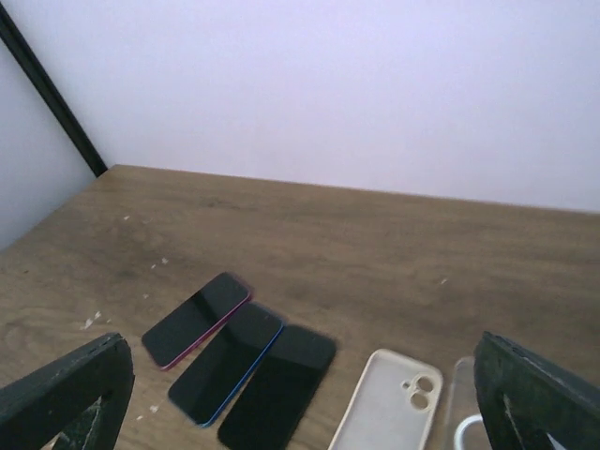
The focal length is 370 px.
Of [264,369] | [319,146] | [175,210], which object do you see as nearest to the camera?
[264,369]

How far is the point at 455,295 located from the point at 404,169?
219mm

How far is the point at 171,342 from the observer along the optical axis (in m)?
0.469

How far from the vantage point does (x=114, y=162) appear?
917 mm

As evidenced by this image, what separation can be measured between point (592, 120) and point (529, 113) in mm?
65

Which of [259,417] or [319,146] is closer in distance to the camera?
[259,417]

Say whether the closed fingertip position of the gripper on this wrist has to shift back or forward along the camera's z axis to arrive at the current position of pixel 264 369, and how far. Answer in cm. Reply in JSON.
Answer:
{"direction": "forward", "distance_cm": 31.7}

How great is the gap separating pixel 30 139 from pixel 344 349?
816 millimetres

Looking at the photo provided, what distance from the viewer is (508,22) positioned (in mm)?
389

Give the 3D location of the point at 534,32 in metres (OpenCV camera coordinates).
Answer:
(0.252, -0.205, 0.386)

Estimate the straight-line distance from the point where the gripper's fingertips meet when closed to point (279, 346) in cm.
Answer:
35.3

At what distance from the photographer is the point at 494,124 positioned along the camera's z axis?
0.468m

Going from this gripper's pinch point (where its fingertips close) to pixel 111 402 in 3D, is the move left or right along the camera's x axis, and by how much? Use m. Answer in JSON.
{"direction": "left", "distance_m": 0.045}

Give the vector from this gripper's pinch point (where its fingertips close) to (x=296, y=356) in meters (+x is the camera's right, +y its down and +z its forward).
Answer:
(-0.003, 0.116, 0.321)

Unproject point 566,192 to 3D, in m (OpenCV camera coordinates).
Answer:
(0.363, -0.044, 0.490)

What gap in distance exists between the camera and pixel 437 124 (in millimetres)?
499

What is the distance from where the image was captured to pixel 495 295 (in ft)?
1.408

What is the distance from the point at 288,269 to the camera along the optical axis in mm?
531

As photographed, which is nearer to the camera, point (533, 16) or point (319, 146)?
point (533, 16)

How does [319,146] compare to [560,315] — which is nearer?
[560,315]

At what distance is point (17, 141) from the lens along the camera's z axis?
2.546 feet

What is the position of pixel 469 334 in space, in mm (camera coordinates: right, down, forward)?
(189, 120, 401)

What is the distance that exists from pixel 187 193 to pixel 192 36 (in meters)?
0.296

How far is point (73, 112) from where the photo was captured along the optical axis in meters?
0.842

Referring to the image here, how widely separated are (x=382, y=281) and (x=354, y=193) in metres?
0.199

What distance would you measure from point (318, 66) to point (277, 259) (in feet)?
0.930

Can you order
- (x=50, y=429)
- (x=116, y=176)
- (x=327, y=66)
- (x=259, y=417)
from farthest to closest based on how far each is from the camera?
(x=116, y=176) > (x=327, y=66) > (x=259, y=417) > (x=50, y=429)
